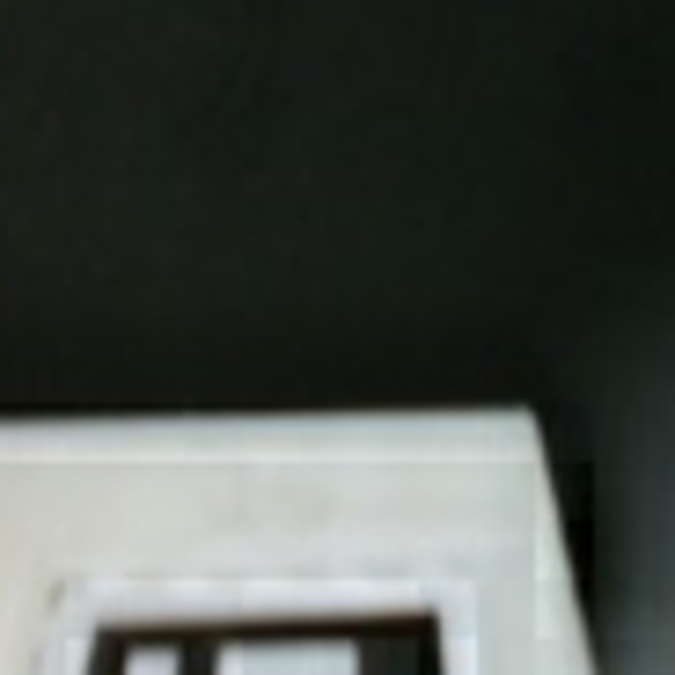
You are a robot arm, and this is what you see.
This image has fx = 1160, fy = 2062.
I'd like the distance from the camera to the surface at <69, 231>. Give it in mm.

about 87 mm

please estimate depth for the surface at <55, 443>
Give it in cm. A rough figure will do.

about 9 cm

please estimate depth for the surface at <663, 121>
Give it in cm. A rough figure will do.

about 8 cm

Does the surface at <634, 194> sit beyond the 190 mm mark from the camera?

no

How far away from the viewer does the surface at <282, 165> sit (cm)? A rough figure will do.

about 9 cm

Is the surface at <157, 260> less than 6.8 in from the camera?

yes

